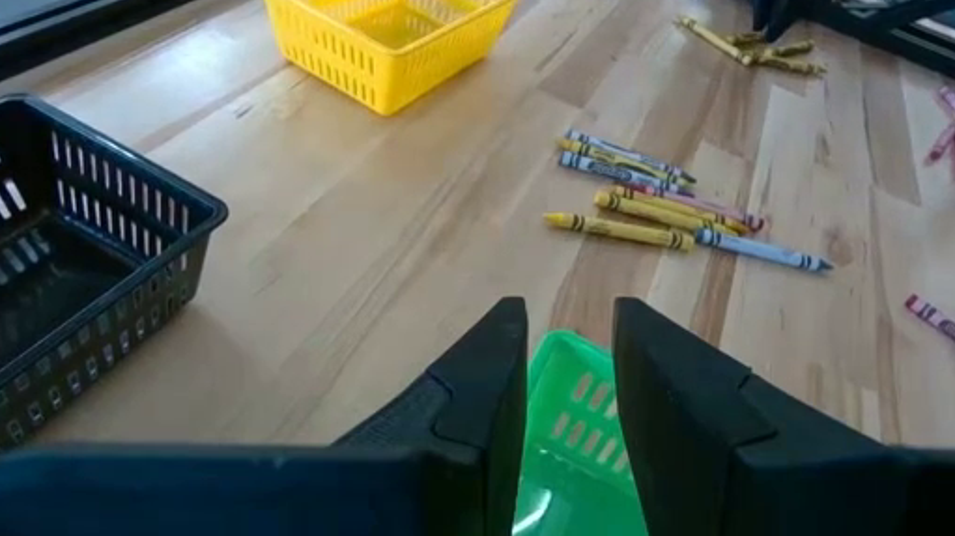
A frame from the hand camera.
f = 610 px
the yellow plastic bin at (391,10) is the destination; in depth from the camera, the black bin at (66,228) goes farther
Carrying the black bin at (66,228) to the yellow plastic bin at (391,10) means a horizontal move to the right in the frame.
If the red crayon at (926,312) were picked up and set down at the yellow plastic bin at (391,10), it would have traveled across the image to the left.
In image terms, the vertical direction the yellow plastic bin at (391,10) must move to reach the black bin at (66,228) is down.
